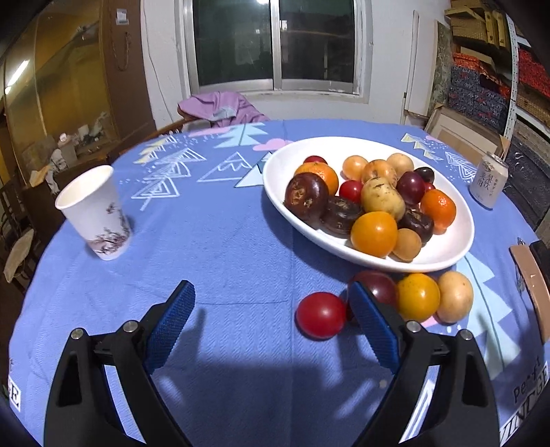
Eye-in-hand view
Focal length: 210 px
Between the plate at [450, 256] and the orange fruit at [418, 296], the more distant from the lens is the plate.
Between the red tomato at [320, 320] and the blue tablecloth at [220, 241], the more distant from the lens is the blue tablecloth.
Between pixel [415, 333] and the dark plum at [376, 287], the more distant from the lens is the dark plum at [376, 287].
Between pixel [410, 168] and pixel [413, 279], the more distant from the lens is pixel [410, 168].
Between pixel [122, 143] and pixel [379, 130], the more distant from the lens is pixel [122, 143].
